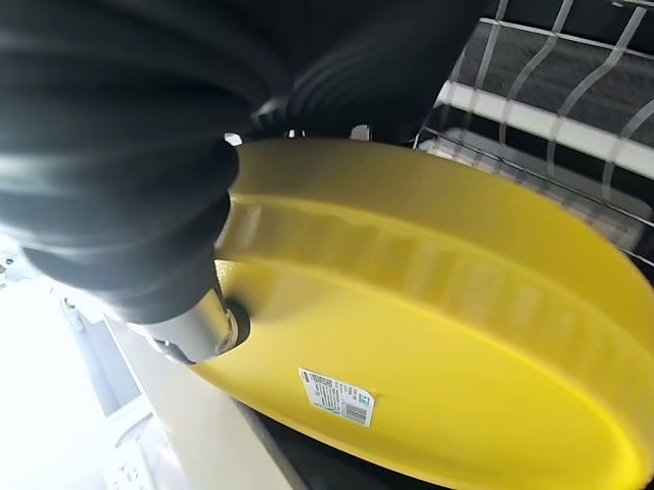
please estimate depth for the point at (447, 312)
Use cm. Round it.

7 centimetres

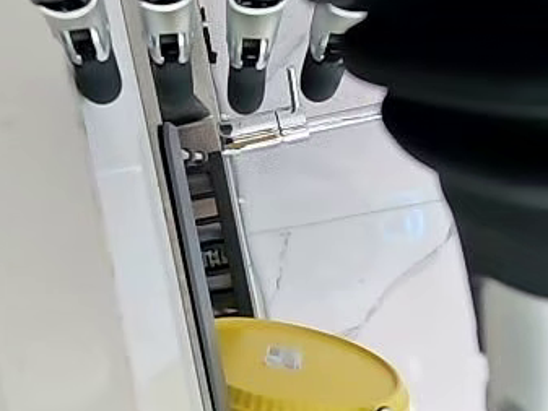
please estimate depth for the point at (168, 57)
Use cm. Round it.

16 centimetres

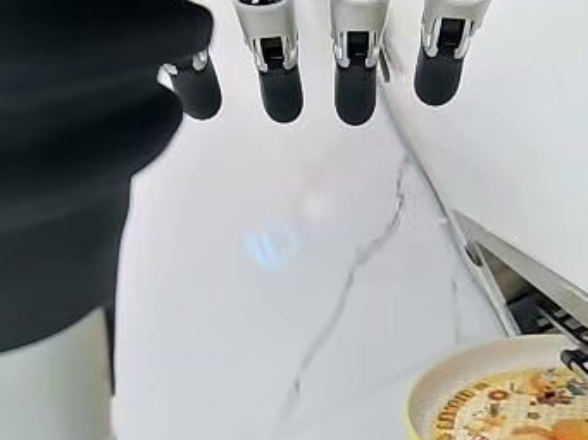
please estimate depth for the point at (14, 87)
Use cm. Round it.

5 centimetres

